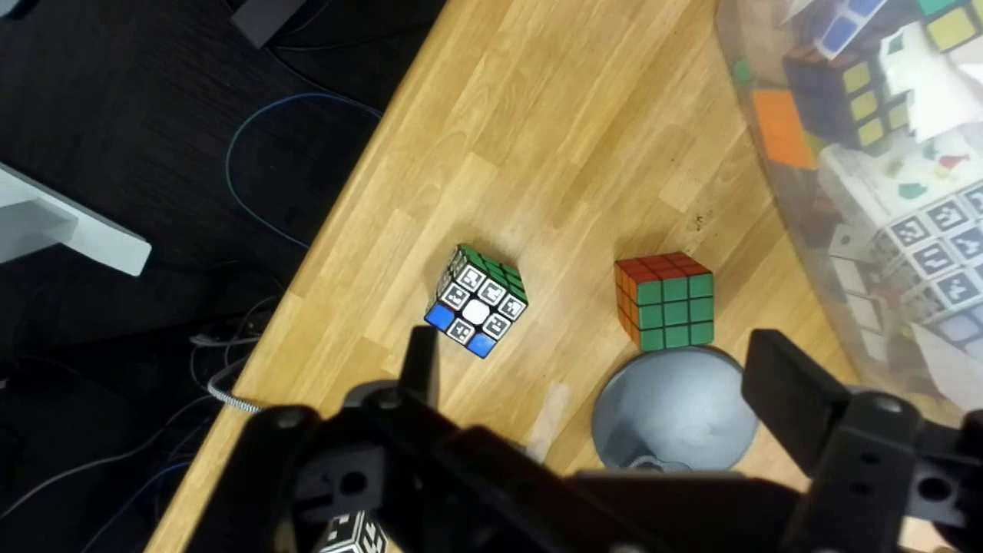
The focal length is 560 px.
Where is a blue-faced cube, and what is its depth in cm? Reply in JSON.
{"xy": [479, 302], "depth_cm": 38.3}
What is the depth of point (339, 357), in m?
0.46
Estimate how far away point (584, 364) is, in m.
0.48
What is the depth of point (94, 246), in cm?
107.5
